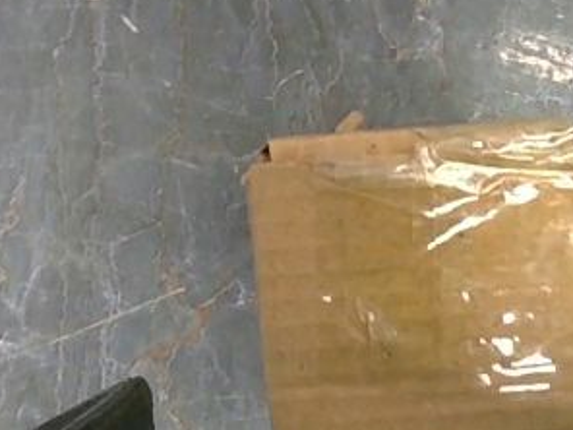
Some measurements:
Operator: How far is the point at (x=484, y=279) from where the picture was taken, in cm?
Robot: roughly 11.1 centimetres
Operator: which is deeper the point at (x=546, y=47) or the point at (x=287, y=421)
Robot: the point at (x=546, y=47)
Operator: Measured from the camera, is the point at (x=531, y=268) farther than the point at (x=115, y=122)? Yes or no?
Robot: no
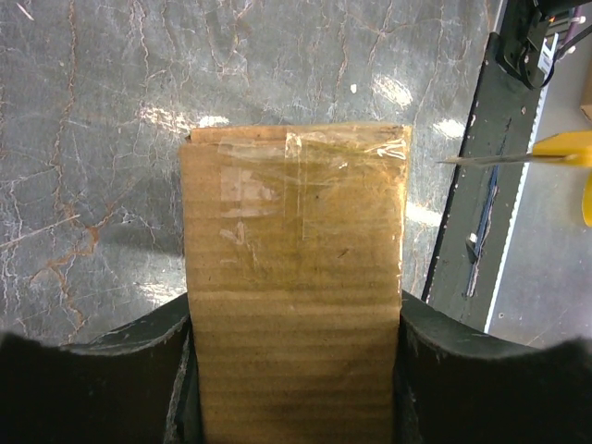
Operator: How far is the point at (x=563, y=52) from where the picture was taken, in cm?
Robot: roughly 45.9 centimetres
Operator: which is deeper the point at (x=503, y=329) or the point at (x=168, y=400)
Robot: the point at (x=503, y=329)
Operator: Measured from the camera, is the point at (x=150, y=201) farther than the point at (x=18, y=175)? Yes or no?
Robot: yes
